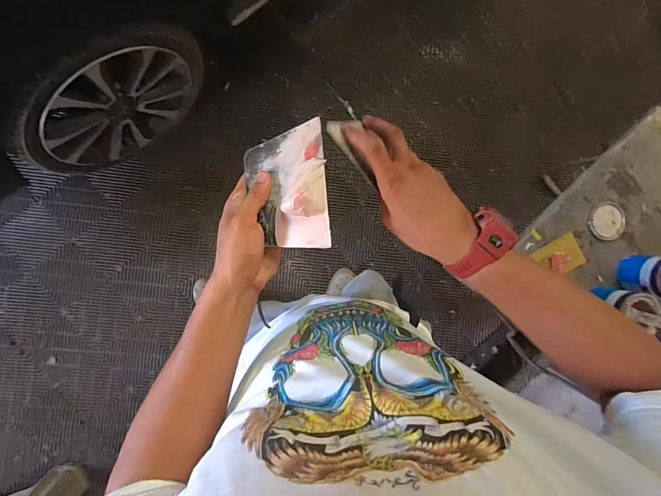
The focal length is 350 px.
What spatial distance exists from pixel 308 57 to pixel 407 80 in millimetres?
439

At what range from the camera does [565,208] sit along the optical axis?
0.93 m

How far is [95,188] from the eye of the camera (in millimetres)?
1415

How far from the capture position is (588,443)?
266mm

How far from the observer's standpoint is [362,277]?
0.97m

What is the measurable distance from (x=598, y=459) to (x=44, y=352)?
1.77 metres

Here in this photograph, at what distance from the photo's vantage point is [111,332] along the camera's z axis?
143.7 cm

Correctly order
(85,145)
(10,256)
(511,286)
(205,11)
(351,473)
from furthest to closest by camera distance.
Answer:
(10,256) > (205,11) > (85,145) > (511,286) > (351,473)

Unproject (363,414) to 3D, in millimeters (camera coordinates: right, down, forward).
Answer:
(28, 141, 302)

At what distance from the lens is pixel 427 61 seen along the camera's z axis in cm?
150.9

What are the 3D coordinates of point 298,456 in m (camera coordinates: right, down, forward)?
(-0.023, 0.147, 0.252)

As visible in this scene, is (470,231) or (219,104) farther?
(219,104)

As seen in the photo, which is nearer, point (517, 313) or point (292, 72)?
point (517, 313)

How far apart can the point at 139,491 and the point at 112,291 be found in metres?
1.31

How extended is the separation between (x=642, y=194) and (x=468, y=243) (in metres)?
0.91

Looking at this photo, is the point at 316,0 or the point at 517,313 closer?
the point at 517,313

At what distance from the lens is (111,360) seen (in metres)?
1.44

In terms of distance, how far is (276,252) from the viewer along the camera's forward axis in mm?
418

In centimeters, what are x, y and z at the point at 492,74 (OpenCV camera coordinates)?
(72.4, -77.3, 153.0)

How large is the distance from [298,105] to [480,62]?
835mm

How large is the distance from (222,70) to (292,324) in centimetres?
126.4

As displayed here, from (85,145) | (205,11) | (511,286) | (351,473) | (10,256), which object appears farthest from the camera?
(10,256)

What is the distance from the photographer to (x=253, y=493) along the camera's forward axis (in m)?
0.23
